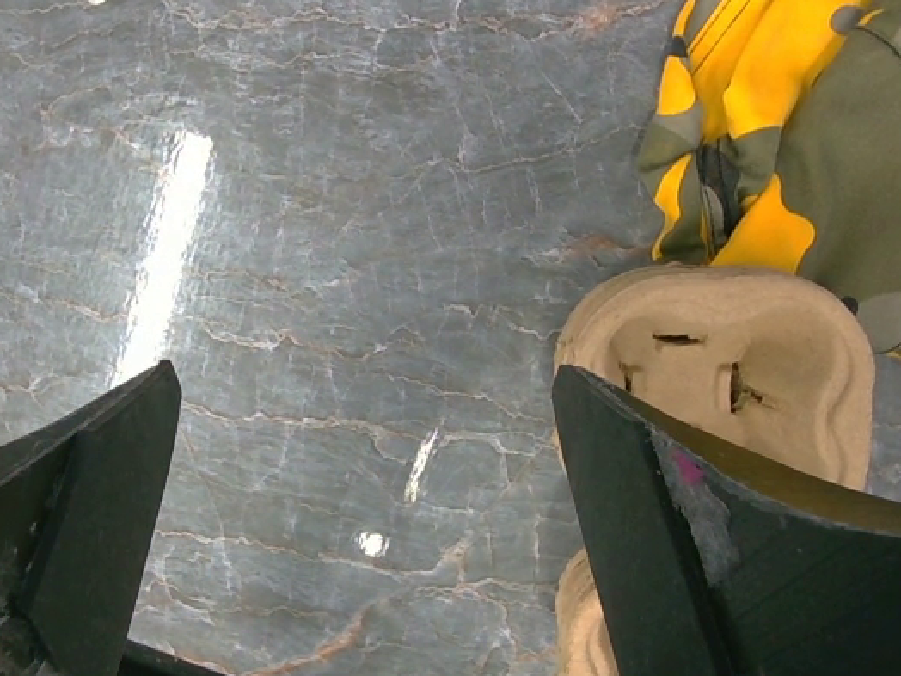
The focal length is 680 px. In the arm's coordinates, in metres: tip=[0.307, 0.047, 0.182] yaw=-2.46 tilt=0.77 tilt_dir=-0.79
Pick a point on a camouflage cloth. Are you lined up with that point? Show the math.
Camouflage cloth: at (783, 160)
Going straight down, the gripper lands at: (400, 297)
Gap right in the image ≈ 0.155 m
Gap up in the image ≈ 0.060 m
Image right, in the arm's axes = (cos(yaw), sin(yaw)) = (cos(-2.46), sin(-2.46)) = (-0.777, -0.630)
Image up, in the arm's axes = (-sin(yaw), cos(yaw)) = (0.630, -0.777)
Move = gap right × image right + gap up × image up = 0.155 × (-0.777, -0.630) + 0.060 × (0.630, -0.777) = (-0.083, -0.144) m
Goal = tip + move = (0.307, 0.047) + (-0.083, -0.144) = (0.224, -0.097) m
Length of the move = √((-0.083)² + (-0.144)²) = 0.166 m
Lined up (within 0.02 m)? 0.166 ≥ 0.02, so no
